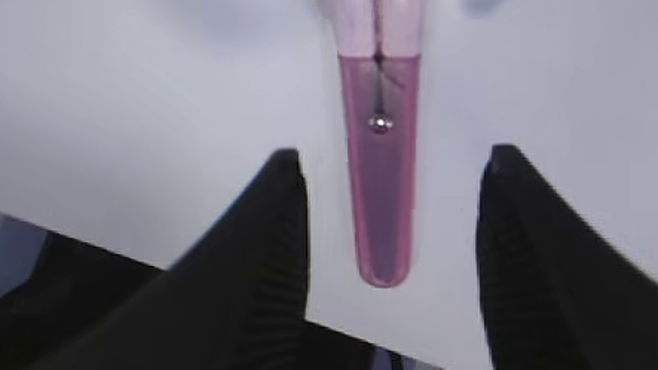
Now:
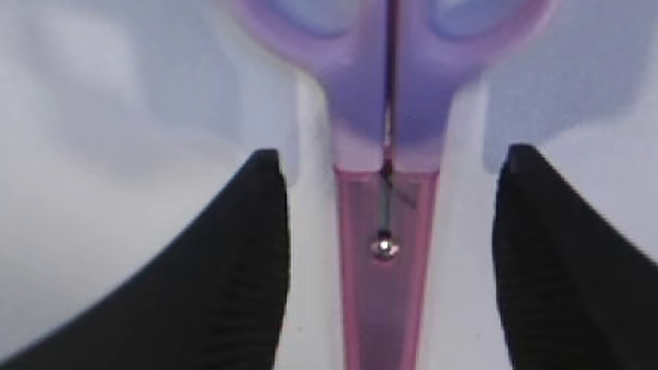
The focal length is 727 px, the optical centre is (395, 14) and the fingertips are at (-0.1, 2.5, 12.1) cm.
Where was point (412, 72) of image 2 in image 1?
out of view
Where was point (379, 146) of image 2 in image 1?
[372, 35]
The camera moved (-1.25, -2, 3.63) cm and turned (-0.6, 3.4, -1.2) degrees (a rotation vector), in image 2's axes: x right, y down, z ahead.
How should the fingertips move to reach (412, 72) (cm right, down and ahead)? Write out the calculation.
Match in image 1: out of view, so can't triangulate
Depth ≈ 12.0 cm
Right of the camera = (x - centre x) × depth / focal length = (412 - 395) × 12.0 / 727 = 0.3 cm
Down from the camera = (y - centre y) × depth / focal length = (72 - 14) × 12.0 / 727 = 1.0 cm
Offset = (right, down, depth) - fingertips = (0.3, 1.0, 12.0) - (-0.1, 2.5, 12.1) = (0.4, -1.5, -0.1) cm
If I closed now, would that point be between the fingertips? maybe
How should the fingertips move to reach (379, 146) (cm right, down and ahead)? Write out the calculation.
Match in image 1: (372, 35)
Lens distortion: small
With the camera's turn undone = (372, 35) rotated by (0.6, -3.4, 1.2) degrees = (328, 27)
Disparity in y = 27 - 146 = -119 px
Pixels from centre = 27 - 14 = 13 px
Depth = (focal length × move down - pixels from centre × move ahead) / disparity = (727 × (-2) - 13 × 3.63) / (-119) = (-1454 - 47.19) / (-119) = -1501.19 / (-119) = 12.6 cm
Right of the camera = (x - centre x) × depth / focal length = (379 - 395) × 12.6 / 727 = -0.3 cm
Down from the camera = (y - centre y) × depth / focal length = (146 - 14) × 12.6 / 727 = 2.3 cm
Offset = (right, down, depth) - fingertips = (-0.3, 2.3, 12.6) - (-0.1, 2.5, 12.1) = (-0.2, -0.2, 0.5) cm
If I closed now, would that point be between the fingertips? maybe
